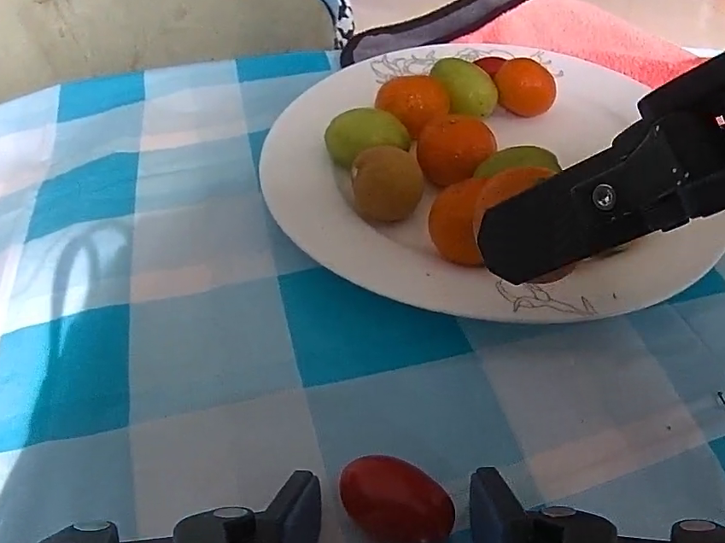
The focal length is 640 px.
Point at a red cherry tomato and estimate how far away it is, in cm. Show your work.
Position in the image: (397, 500)
Opposite edges: (339, 476), (452, 533)
Size in the image = sqrt((452 - 339)**2 + (533 - 476)**2) = 127 px
Physical size ~ 3.2 cm
Distance from the camera = focal length * physical size / size in the image = 640 * 3.2 / 127 = 16.1 cm
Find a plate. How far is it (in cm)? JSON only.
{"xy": [306, 204], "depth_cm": 23.9}
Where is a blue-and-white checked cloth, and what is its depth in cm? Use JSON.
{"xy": [101, 289], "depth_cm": 22.7}
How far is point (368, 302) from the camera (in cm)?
22.2
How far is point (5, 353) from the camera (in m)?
0.206
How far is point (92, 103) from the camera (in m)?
0.330
